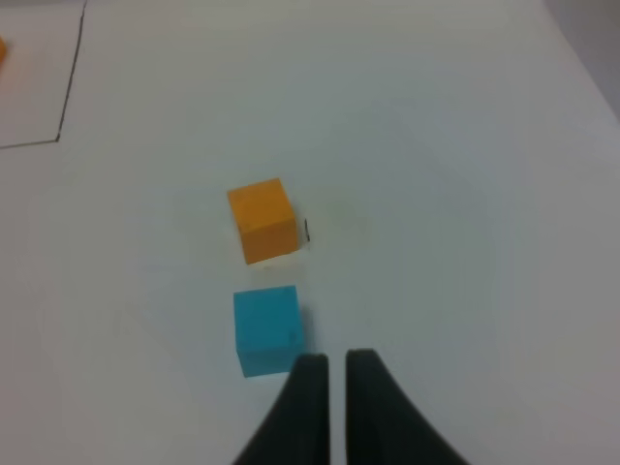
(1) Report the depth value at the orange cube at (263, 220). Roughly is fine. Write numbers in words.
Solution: forty centimetres
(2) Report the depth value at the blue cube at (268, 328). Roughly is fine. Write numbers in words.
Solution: thirty-five centimetres
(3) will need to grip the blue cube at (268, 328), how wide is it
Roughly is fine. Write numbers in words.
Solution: four centimetres
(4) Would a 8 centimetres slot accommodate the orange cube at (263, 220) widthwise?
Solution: yes
